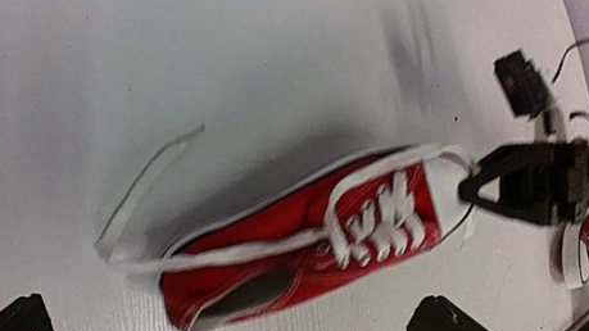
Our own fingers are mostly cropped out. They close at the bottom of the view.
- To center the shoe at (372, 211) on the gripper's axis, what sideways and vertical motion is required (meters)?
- 0.094 meters right, 0.103 meters down
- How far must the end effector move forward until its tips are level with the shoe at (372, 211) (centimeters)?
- About 16.5 centimeters
